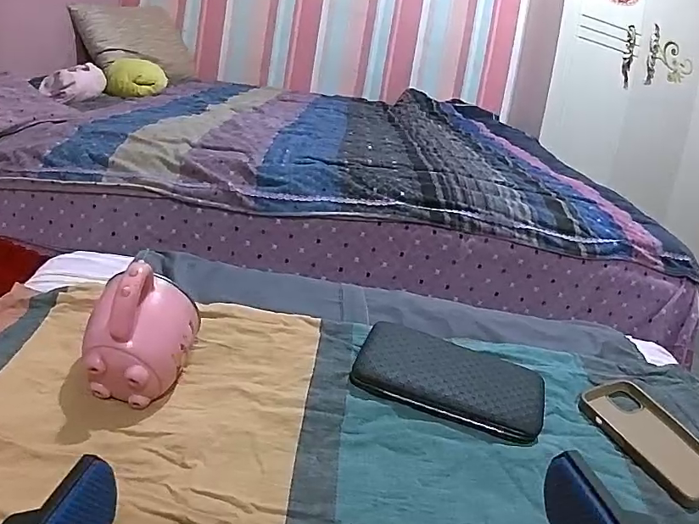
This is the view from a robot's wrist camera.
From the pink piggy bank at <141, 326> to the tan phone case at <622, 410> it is 40 cm.
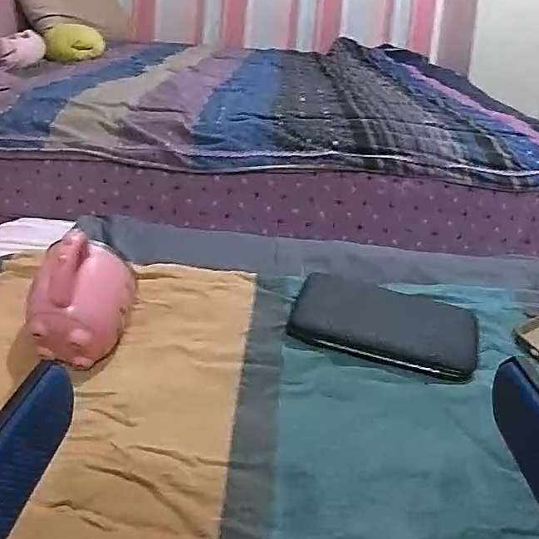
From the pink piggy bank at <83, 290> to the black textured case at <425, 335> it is 26 cm.
